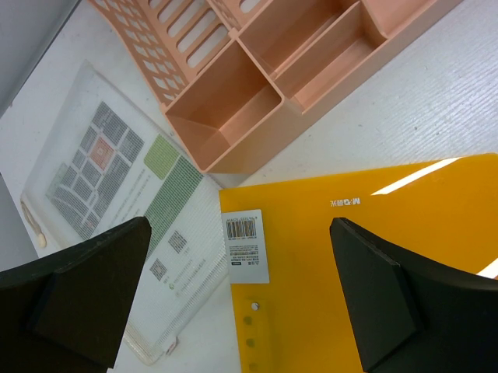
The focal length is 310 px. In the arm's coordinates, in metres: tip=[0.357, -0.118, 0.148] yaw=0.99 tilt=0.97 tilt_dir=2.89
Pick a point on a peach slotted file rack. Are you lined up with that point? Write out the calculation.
Peach slotted file rack: at (243, 74)
Where the gripper would land if lowered straight down: (308, 210)
Error right in the picture ≈ -0.045 m
Error up in the picture ≈ 0.116 m
Picture right, in the arm's axes = (cos(yaw), sin(yaw)) = (cos(0.99), sin(0.99)) = (0.549, 0.836)
Picture up, in the arm's axes = (-sin(yaw), cos(yaw)) = (-0.836, 0.549)
Move = error right × picture right + error up × picture up = -0.045 × (0.549, 0.836) + 0.116 × (-0.836, 0.549) = (-0.122, 0.026) m
Target = tip + move = (0.357, -0.118) + (-0.122, 0.026) = (0.235, -0.092) m
Distance to move = √((-0.122)² + 0.026²) = 0.125 m
Lined up (within 0.02 m)? 0.125 ≥ 0.02, so no
